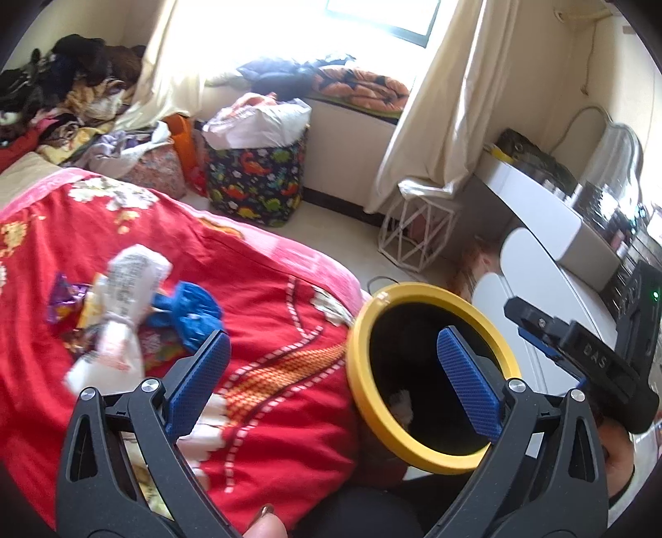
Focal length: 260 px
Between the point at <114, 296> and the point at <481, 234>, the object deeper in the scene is the point at <481, 234>.
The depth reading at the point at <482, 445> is 20.3 centimeters.
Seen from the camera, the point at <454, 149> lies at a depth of 100.1 centimeters.
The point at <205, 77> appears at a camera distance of 114.9 centimeters.
